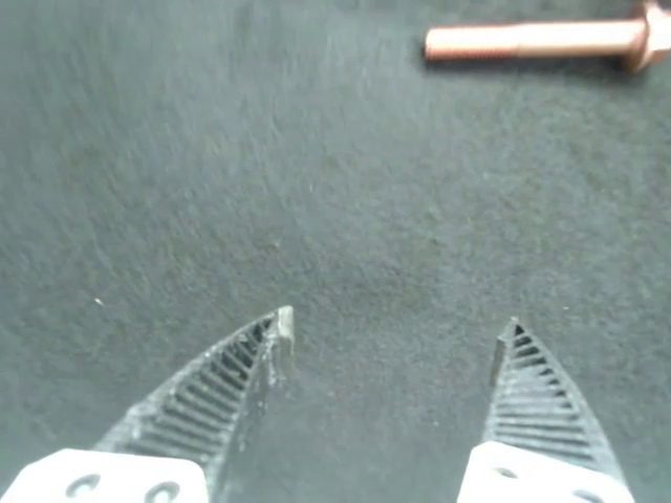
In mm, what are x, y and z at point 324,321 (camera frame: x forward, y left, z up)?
(146, 1, -23)

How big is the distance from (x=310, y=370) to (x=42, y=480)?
0.083 meters

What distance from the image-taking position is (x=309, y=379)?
0.475 ft

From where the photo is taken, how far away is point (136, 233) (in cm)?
15.3

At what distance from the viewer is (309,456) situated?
0.142m

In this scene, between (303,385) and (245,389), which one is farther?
(303,385)

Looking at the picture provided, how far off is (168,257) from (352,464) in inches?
3.34

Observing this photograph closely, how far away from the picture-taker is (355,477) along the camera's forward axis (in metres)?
0.141

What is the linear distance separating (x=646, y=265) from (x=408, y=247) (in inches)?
2.76

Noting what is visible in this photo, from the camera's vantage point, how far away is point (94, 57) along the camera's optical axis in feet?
0.530

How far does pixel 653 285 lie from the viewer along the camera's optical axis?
141mm

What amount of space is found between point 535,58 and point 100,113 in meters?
0.142

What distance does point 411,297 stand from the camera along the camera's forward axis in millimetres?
145

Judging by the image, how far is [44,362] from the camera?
5.92 inches

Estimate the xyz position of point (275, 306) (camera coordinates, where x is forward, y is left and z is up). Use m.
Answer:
(0.148, 0.016, -0.019)

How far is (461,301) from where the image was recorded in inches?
5.68

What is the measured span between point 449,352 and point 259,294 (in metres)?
0.060

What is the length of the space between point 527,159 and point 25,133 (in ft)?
0.537

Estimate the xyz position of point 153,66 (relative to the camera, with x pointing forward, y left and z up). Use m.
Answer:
(0.160, 0.058, 0.060)

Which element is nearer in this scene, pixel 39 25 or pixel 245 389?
pixel 245 389

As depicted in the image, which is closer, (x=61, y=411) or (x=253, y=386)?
(x=253, y=386)
